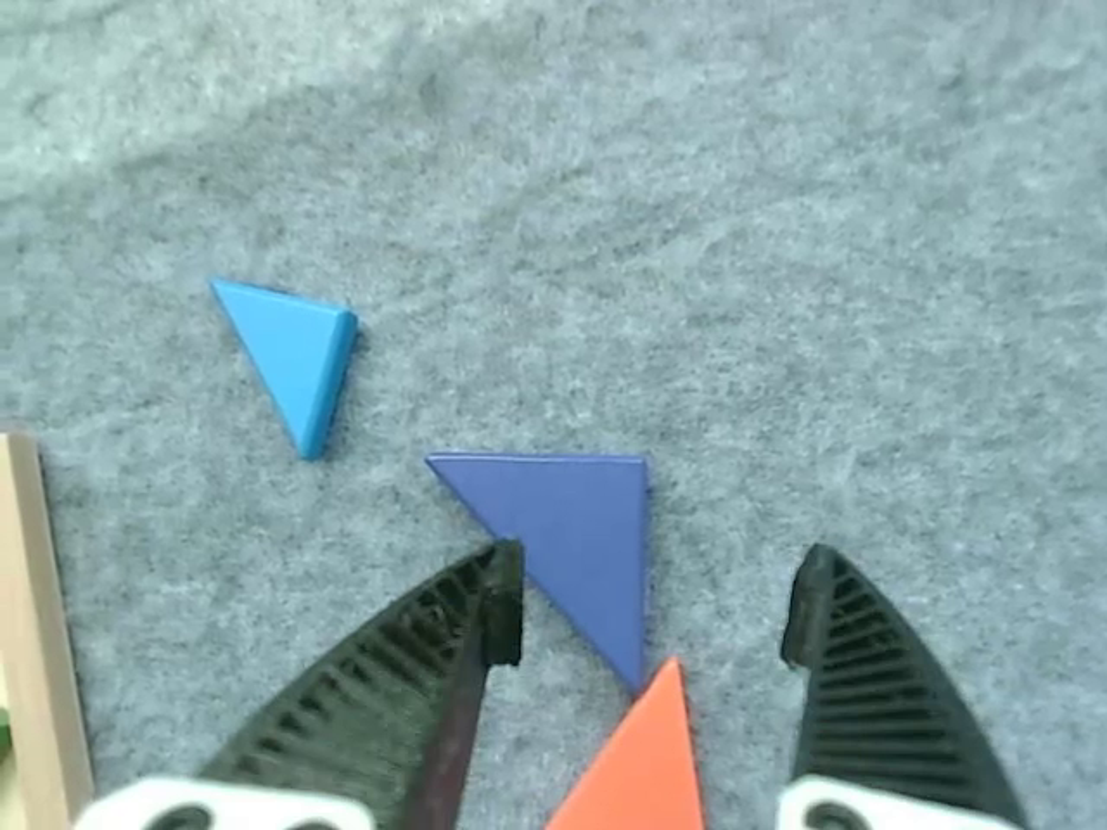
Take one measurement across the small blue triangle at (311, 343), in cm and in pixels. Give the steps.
Actual size ≈ 2.4 cm
Endpoints: (257, 372), (357, 320)
Apparent size = √((357 - 257)² + (372 - 320)²) = 113 px
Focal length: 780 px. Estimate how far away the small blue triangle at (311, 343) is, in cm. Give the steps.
Depth = focal length × actual size / apparent size = 780 × 2.4 / 113 = 16.6 cm
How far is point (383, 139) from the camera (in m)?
0.186
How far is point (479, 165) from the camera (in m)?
0.183
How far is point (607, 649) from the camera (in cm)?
15.7
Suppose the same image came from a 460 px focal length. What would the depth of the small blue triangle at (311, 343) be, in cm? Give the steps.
Depth = focal length × actual size / apparent size = 460 × 2.4 / 113 = 9.8 cm
